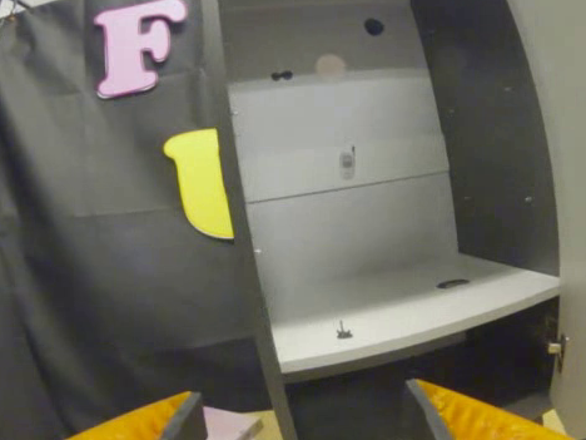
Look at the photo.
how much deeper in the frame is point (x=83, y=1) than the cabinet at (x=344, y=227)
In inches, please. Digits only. 10.5
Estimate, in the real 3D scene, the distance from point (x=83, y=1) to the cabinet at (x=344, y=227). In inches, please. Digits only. 42.9
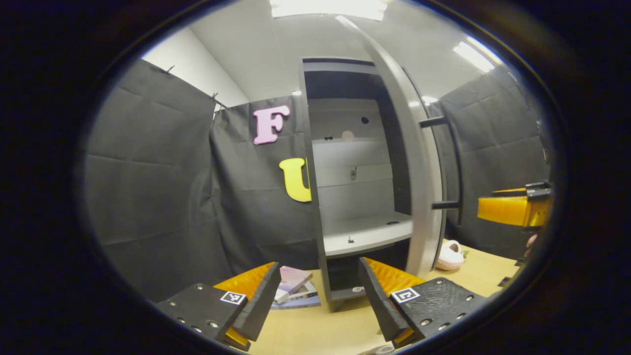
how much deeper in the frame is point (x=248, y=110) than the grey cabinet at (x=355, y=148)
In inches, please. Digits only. 14.7
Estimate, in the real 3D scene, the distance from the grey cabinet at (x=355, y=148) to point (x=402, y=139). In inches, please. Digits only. 8.3
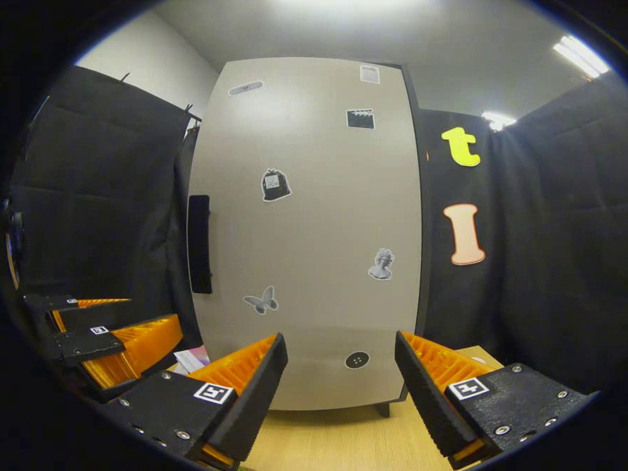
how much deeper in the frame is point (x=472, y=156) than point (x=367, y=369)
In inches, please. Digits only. 22.8
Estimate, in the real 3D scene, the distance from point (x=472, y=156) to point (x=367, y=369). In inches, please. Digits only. 47.0
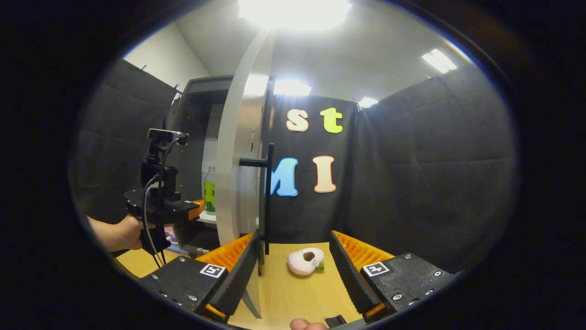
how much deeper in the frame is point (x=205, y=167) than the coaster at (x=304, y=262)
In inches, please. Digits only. 13.7
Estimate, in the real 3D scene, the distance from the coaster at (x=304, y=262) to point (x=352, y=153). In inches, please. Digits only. 38.1
